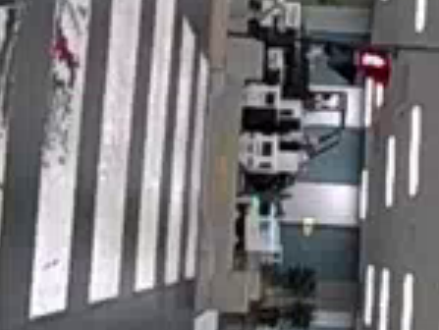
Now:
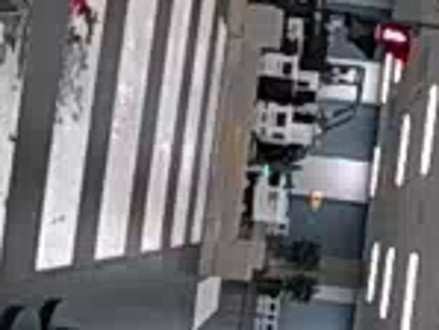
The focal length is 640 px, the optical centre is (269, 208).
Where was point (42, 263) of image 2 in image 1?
[36, 309]
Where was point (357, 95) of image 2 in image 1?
[342, 120]
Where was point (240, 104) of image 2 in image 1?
[225, 136]
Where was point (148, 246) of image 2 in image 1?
[142, 284]
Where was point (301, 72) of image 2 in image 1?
[284, 100]
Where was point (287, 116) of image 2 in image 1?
[273, 145]
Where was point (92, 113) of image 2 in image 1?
[79, 156]
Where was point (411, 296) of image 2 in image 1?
[408, 317]
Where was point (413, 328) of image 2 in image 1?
out of view
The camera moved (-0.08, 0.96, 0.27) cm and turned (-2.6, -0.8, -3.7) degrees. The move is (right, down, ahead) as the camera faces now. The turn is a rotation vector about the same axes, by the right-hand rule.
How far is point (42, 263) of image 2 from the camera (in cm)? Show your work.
Same point in image 1: (36, 309)
Lens distortion: small
Corrected for the turn = (36, 309) rotated by (2.6, 0.8, 3.7) degrees = (42, 264)
Parallax in y = 264 − 263 = 1 px, too small to triangulate
Depth ≈ 266.9 cm
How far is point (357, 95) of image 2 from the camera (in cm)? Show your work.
Same point in image 1: (342, 120)
Lens distortion: small
Corrected for the turn = (342, 120) rotated by (2.6, 0.8, 3.7) degrees = (358, 95)
Parallax in x = 358 − 357 = 1 px, too small to triangulate
Depth ≈ 1222.7 cm
